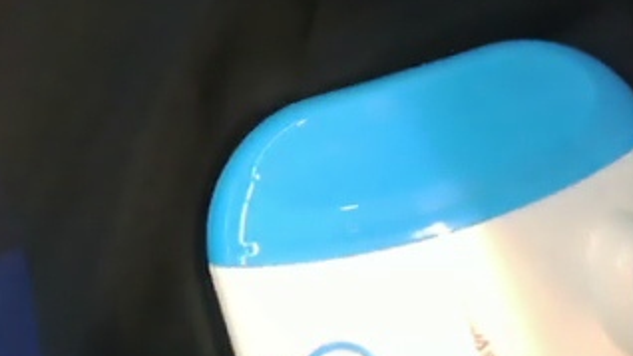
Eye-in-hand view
> What's the distance to the spot at pixel (632,267) from the camera position?
Options: 26.9 cm | 98.8 cm | 51.6 cm | 189.3 cm
26.9 cm
> What is the depth value of the spot at pixel (484,203)?
Options: 48.8 cm | 28.1 cm
28.1 cm
> How long would a straight line from the spot at pixel (261,261) to the spot at pixel (586,36) be?
Options: 13.6 cm | 8.2 cm
13.6 cm
> Work out how far the spot at pixel (255,213) is from the camera's viewpoint.
Options: 27.9 cm | 17.0 cm | 10.4 cm | 45.6 cm
27.9 cm
> Please tell me the depth of the spot at pixel (134,146) as seen from the camera.
Options: 44.9 cm | 28.6 cm
28.6 cm
